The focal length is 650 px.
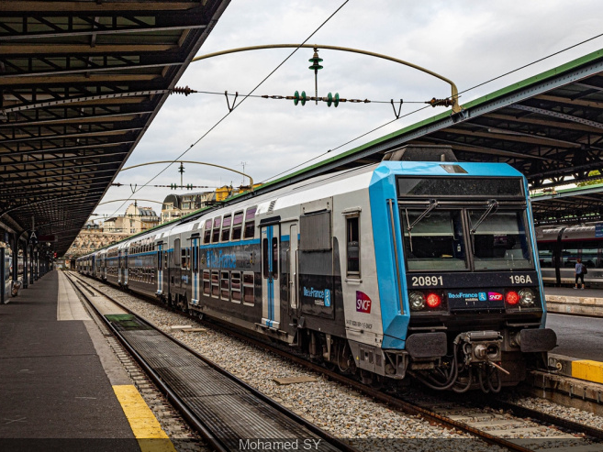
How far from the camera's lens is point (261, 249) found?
1271cm

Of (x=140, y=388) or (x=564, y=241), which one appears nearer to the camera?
(x=140, y=388)

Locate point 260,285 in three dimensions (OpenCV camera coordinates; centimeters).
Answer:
(-82, 118, 1278)

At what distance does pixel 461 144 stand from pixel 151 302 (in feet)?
61.2

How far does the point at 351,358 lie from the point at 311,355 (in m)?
1.34

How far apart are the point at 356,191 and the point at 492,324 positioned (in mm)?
2483

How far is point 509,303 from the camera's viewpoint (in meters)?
8.47

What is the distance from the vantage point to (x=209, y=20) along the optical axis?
9129 millimetres

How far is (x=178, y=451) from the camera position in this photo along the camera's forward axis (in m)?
6.53

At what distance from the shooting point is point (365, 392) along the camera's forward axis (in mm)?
9149

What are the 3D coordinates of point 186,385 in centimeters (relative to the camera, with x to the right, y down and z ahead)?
(-179, 248, 1000)

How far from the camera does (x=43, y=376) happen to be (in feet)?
34.0

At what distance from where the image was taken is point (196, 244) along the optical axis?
60.8 feet

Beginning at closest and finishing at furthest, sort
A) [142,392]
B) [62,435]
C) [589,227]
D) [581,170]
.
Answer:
[62,435]
[142,392]
[581,170]
[589,227]

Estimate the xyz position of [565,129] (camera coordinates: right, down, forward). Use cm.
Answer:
(679, -248, 1684)

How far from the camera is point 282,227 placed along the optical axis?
38.1ft

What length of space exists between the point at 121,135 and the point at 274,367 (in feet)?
30.2

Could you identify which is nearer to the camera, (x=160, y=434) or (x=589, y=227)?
(x=160, y=434)

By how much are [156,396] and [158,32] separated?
5.68m

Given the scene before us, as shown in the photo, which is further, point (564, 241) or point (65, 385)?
point (564, 241)

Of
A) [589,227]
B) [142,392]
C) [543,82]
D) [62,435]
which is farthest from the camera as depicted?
[589,227]

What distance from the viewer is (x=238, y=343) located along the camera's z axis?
14.9m

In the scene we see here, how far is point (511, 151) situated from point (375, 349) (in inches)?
458
